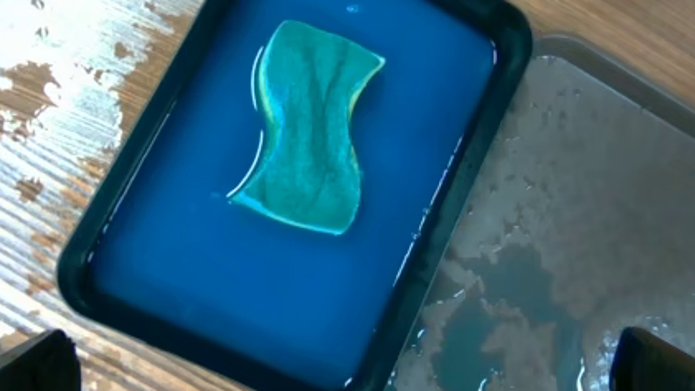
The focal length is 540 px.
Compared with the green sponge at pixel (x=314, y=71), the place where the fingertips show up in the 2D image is lower.
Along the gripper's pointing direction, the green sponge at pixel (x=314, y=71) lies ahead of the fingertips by 9.1 inches.
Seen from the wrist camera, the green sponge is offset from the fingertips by 0.7 inches to the left.
